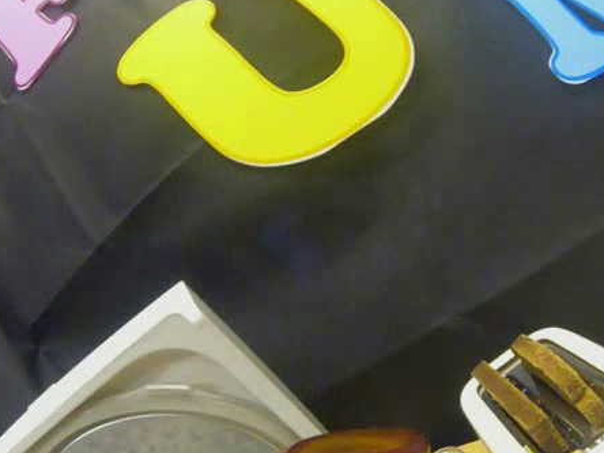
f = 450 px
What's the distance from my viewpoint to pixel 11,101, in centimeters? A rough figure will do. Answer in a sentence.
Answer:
Relative to the camera, pixel 11,101 sits at a depth of 60 centimeters.
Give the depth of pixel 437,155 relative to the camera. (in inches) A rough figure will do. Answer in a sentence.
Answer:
The z-distance from the camera to pixel 437,155 is 18 inches.
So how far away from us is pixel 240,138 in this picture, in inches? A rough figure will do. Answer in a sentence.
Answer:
Pixel 240,138 sits 20 inches from the camera.
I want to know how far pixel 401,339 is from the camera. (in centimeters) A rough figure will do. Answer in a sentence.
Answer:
Looking through the camera, pixel 401,339 is about 51 centimeters away.
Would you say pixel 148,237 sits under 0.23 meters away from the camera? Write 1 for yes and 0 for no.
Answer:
0
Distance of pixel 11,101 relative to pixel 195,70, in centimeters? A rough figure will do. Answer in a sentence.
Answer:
Pixel 195,70 and pixel 11,101 are 36 centimeters apart.
